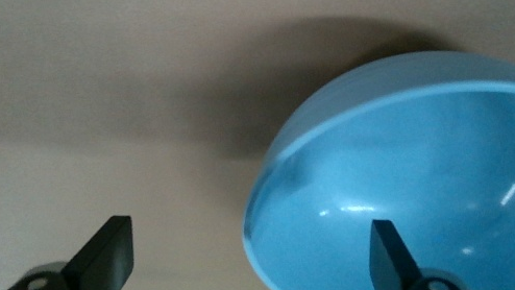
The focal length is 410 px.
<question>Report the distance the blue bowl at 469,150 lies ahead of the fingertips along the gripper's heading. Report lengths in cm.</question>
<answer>Approximately 1.8 cm.</answer>
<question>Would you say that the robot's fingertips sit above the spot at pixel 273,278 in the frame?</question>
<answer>Yes.</answer>
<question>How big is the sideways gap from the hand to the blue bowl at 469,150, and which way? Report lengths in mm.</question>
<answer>Right 96 mm.</answer>
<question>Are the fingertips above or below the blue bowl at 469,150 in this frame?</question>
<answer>Below.</answer>
